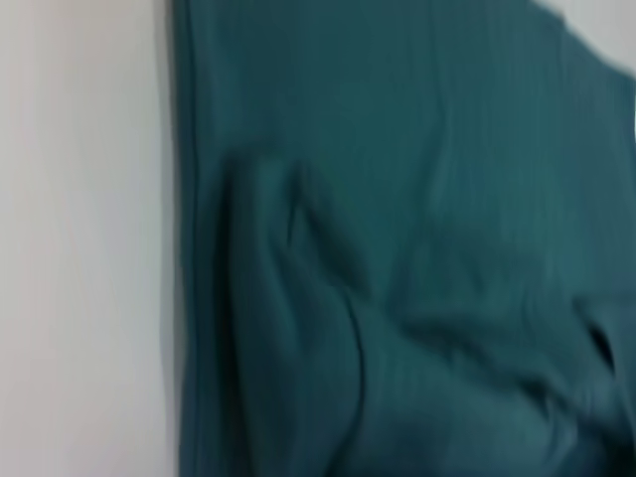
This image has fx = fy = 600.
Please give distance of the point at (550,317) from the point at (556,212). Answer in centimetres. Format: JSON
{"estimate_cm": 8.9}
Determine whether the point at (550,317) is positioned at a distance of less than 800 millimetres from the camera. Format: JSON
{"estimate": true}
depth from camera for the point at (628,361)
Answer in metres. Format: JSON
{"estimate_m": 0.483}
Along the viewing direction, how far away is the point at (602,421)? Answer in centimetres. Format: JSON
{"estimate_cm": 41.8}
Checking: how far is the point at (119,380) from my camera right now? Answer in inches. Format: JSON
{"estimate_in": 7.8}
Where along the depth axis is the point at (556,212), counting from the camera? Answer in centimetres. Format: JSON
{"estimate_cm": 45.0}
